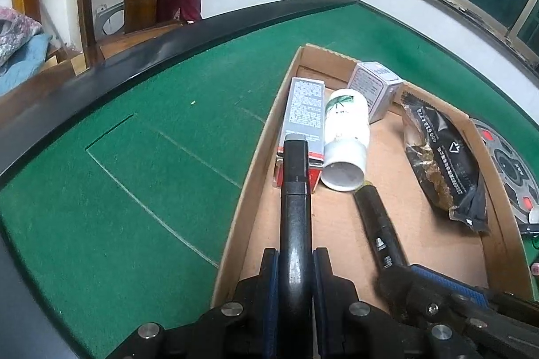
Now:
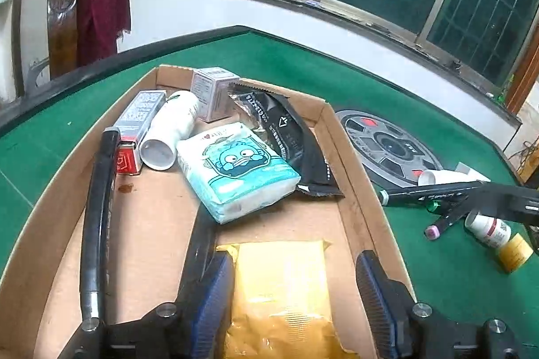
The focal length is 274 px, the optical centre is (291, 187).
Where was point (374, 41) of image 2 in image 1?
[466, 27]
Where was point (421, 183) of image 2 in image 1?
[533, 217]
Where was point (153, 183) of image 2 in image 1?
[332, 207]
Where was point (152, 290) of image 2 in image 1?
hidden
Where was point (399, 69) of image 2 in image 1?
[488, 61]
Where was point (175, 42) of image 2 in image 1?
[288, 8]
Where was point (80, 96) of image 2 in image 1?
[197, 65]
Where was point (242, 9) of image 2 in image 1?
out of view
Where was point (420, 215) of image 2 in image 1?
[527, 248]
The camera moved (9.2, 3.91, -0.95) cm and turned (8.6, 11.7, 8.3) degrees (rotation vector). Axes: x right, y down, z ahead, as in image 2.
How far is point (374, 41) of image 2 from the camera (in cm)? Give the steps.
Same point in image 1: (466, 27)
Lens distortion: too large to triangulate
Estimated depth ≈ 115.7 cm
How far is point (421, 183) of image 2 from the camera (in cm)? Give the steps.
Same point in image 1: (533, 217)
Lens distortion: too large to triangulate
Estimated depth ≈ 29.3 cm
